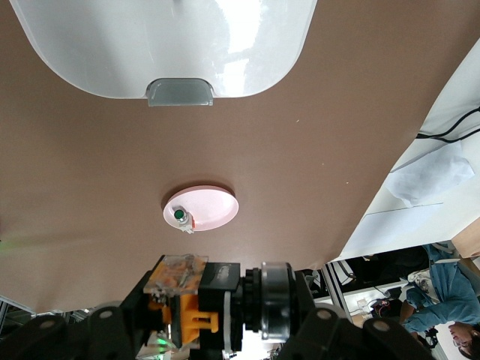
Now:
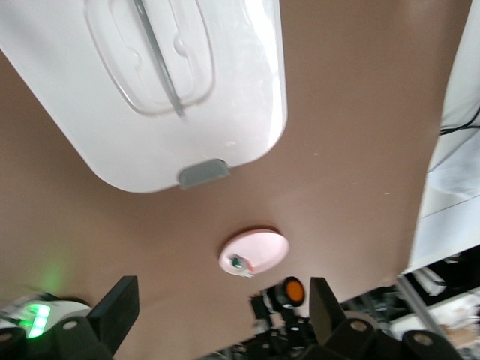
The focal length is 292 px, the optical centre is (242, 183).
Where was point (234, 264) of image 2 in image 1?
[176, 216]
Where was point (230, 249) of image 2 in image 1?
[178, 200]
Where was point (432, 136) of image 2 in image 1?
[409, 137]
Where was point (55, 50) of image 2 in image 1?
out of view
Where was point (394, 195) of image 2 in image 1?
[353, 186]
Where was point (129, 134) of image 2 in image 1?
[96, 0]
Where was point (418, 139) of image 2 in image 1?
[395, 137]
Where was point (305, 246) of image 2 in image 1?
[254, 215]
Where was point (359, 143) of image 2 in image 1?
[342, 123]
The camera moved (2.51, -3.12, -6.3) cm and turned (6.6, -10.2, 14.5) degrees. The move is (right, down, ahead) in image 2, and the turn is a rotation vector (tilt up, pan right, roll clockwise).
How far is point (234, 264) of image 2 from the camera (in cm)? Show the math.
In image 1: (176, 216)
Lens distortion: small
Corrected for the turn = (176, 216) rotated by (-6.6, 10.2, -14.5) degrees = (242, 258)
Disparity in x = 242 − 234 = 8 px, too small to triangulate
Depth ≈ 76.8 cm
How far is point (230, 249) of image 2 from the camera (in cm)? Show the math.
In image 1: (178, 200)
Lens distortion: small
Corrected for the turn = (178, 200) rotated by (-6.6, 10.2, -14.5) degrees = (240, 242)
Disparity in x = 240 − 230 = 10 px
Pixels from centre = 240 − 242 = -2 px
Depth = (focal length × move right − pixels from centre × move ahead) ÷ disparity = (292 × 2.51 − (-2) × (-6.3)) ÷ 10 = (732.92 − 12.6) ÷ 10 = 720.32 ÷ 10 = 72.0 cm
